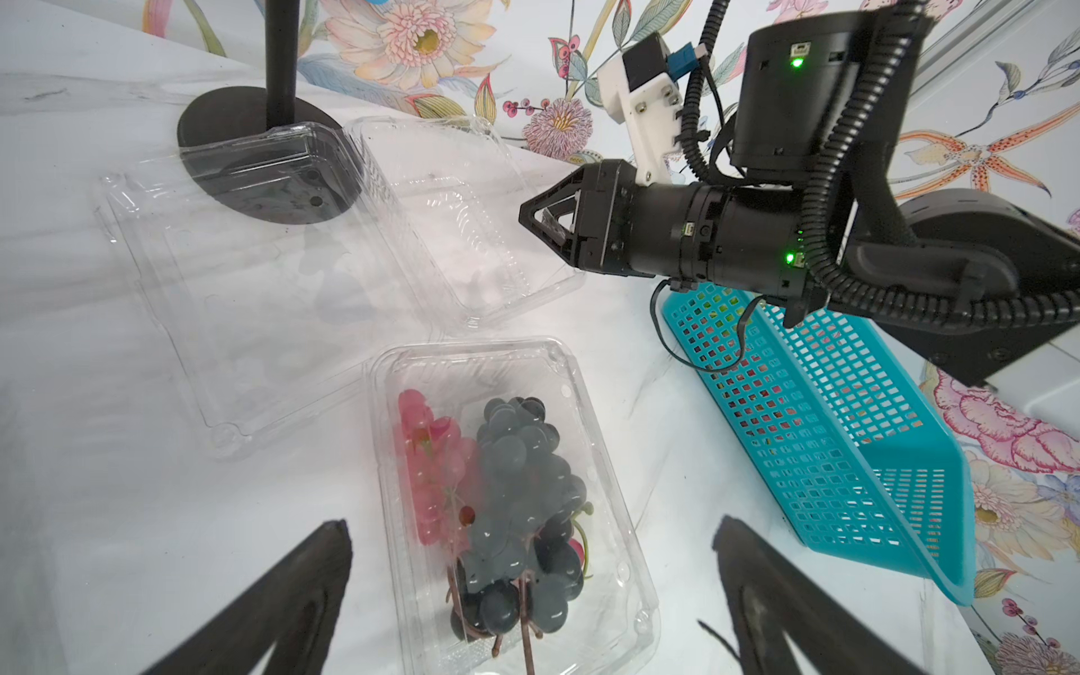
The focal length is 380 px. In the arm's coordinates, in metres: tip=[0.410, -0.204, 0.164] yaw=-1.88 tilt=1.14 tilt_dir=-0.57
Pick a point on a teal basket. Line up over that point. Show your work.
Teal basket: pixel (860, 462)
Spot straight below the gripper: (397, 576)
Error right in the picture ≈ 0.317 m
Error up in the picture ≈ 0.074 m
Picture right, in the arm's axes = (cos(yaw), sin(yaw)) = (cos(-1.88), sin(-1.88)) = (-0.304, -0.953)
Picture up, in the arm's axes = (-sin(yaw), cos(yaw)) = (0.953, -0.304)
Move = error right × picture right + error up × picture up = 0.317 × (-0.304, -0.953) + 0.074 × (0.953, -0.304) = (-0.026, -0.325) m
Goal = tip + move = (0.410, -0.204) + (-0.026, -0.325) = (0.384, -0.529) m
Length of the move = √((-0.026)² + (-0.325)²) = 0.326 m
Already lined up (within 0.02 m)? 0.326 ≥ 0.02, so no
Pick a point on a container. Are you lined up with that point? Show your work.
Container: pixel (616, 629)
Spot straight below the gripper: (397, 576)
Error right in the picture ≈ 0.147 m
Error up in the picture ≈ -0.024 m
Picture right, in the arm's axes = (cos(yaw), sin(yaw)) = (cos(-1.88), sin(-1.88)) = (-0.304, -0.953)
Picture up, in the arm's axes = (-sin(yaw), cos(yaw)) = (0.953, -0.304)
Move = error right × picture right + error up × picture up = 0.147 × (-0.304, -0.953) + (-0.024) × (0.953, -0.304) = (-0.068, -0.133) m
Goal = tip + move = (0.410, -0.204) + (-0.068, -0.133) = (0.342, -0.337) m
Length of the move = √((-0.068)² + (-0.133)²) = 0.149 m
Lined up (within 0.02 m)? 0.149 ≥ 0.02, so no
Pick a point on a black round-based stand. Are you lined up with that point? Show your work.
Black round-based stand: pixel (279, 181)
Spot straight below the gripper: (397, 576)
Error right in the picture ≈ -0.125 m
Error up in the picture ≈ 0.207 m
Picture right, in the arm's axes = (cos(yaw), sin(yaw)) = (cos(-1.88), sin(-1.88)) = (-0.304, -0.953)
Picture up, in the arm's axes = (-sin(yaw), cos(yaw)) = (0.953, -0.304)
Move = error right × picture right + error up × picture up = -0.125 × (-0.304, -0.953) + 0.207 × (0.953, -0.304) = (0.235, 0.056) m
Goal = tip + move = (0.410, -0.204) + (0.235, 0.056) = (0.645, -0.148) m
Length of the move = √(0.235² + 0.056²) = 0.242 m
Lined up (within 0.02 m)? 0.242 ≥ 0.02, so no
